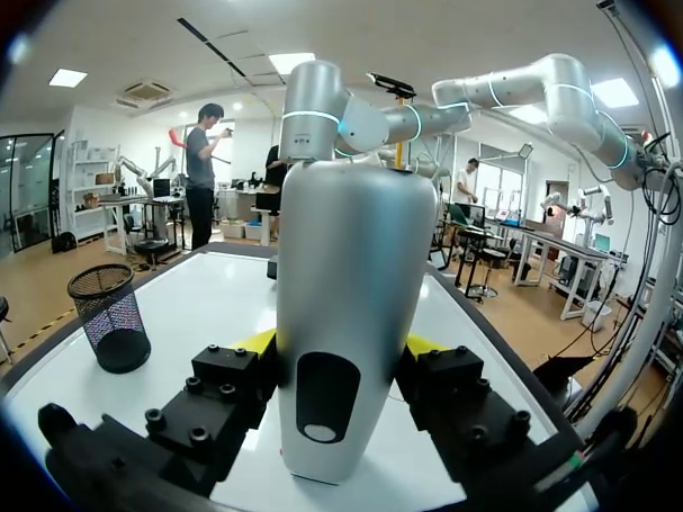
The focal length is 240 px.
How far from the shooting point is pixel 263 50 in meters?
1.943

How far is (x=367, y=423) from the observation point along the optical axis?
9.0 centimetres

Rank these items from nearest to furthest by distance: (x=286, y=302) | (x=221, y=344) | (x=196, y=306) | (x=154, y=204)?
(x=286, y=302) → (x=221, y=344) → (x=196, y=306) → (x=154, y=204)

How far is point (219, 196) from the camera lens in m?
4.614

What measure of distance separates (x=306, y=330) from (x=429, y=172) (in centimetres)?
204.0

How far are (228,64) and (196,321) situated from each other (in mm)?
3544

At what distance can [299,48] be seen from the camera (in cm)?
199.6

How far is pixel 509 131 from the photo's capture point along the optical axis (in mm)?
3360

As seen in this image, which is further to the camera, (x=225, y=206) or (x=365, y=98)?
(x=225, y=206)

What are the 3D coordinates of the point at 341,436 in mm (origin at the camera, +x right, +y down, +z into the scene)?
(0, 81, 84)

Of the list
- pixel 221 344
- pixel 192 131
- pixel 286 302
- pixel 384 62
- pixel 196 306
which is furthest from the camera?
pixel 384 62

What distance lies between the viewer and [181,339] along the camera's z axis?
0.231 metres

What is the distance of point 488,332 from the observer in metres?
0.317

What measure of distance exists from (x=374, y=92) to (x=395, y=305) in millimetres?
4185

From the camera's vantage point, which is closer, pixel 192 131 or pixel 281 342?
pixel 281 342

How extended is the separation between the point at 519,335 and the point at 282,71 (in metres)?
4.183

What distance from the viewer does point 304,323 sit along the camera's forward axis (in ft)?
0.254

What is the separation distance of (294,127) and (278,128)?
17.148 ft

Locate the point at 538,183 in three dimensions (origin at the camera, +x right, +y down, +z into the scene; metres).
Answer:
(5.082, -1.799, 4.346)

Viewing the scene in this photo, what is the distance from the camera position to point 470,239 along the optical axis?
2390 millimetres

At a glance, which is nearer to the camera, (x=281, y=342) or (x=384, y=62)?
(x=281, y=342)

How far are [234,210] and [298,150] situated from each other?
489.2 centimetres

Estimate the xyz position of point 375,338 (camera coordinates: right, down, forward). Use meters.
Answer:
(0.011, 0.028, 0.077)
